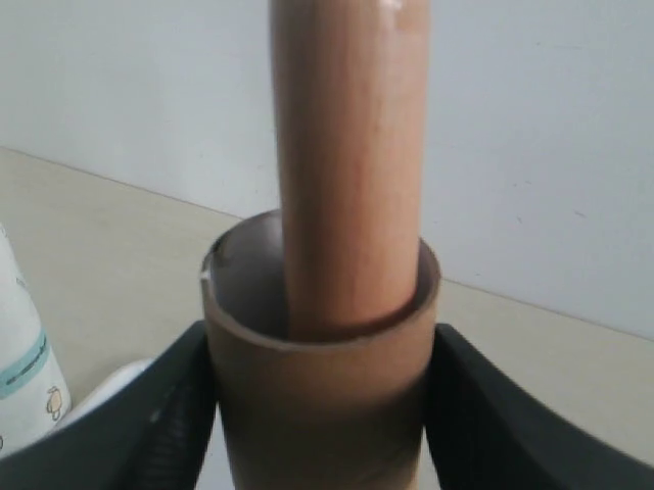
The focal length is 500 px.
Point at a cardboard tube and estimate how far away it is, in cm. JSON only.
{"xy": [348, 56], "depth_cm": 7.0}
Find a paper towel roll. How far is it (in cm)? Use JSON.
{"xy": [35, 397], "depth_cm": 36.4}
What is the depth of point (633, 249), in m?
0.424
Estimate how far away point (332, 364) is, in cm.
8.6
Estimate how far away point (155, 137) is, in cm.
69.1
